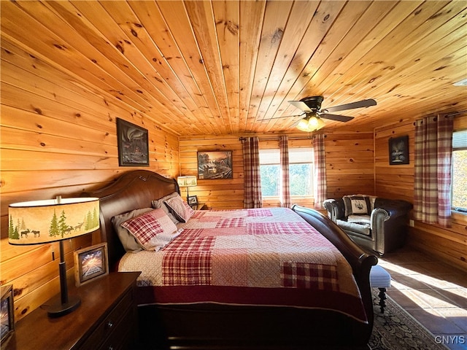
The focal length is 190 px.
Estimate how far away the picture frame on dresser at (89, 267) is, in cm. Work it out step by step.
Opposite edges: (105, 242), (76, 285)
Physical span ~ 38.4 cm
Span in the image = sqrt((105 - 76)**2 + (285 - 242)**2) = 52 px
Depth = focal length * physical span / span in the image = 190 * 38.4 / 52 = 140.3 cm
